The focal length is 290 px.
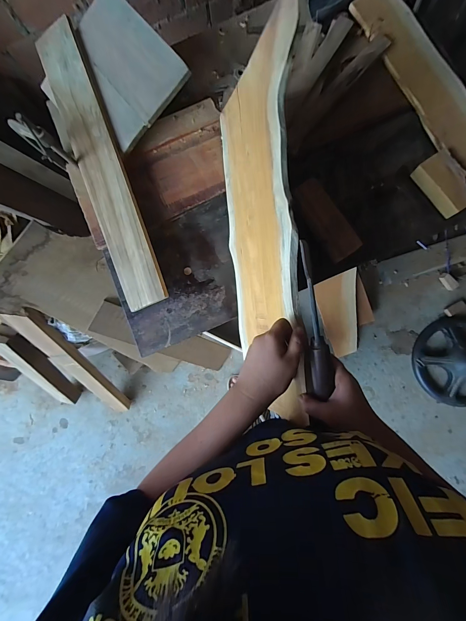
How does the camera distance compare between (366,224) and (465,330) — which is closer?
(366,224)

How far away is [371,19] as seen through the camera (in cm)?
63.7

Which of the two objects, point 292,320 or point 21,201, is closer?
point 292,320

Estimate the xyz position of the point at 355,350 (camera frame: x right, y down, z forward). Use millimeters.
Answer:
(574, 188, 1349)

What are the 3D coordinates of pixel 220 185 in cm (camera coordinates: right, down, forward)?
(-2.8, -28.5, 65.6)

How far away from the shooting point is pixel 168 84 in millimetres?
591

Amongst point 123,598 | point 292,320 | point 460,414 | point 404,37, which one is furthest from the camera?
point 460,414

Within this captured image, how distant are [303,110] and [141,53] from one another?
0.362 m

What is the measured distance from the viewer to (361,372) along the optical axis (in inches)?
53.31

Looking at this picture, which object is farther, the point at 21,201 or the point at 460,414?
the point at 460,414

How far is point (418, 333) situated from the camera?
1.353 m

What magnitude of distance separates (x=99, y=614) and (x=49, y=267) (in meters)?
0.865

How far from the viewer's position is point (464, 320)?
1.349 metres

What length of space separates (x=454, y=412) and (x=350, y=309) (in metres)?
0.682

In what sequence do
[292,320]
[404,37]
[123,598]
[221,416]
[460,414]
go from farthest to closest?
1. [460,414]
2. [404,37]
3. [292,320]
4. [221,416]
5. [123,598]

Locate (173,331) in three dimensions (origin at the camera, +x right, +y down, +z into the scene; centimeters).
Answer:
(-13.3, 4.8, 64.6)

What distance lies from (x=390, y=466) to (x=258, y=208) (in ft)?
1.387

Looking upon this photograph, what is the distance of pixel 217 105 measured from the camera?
2.171 ft

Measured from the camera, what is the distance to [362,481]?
218 millimetres

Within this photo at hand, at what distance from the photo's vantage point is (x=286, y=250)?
1.434ft

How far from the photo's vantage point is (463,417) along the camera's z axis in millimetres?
1307

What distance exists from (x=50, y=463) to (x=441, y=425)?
1.845m

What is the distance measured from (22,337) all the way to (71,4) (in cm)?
97.6
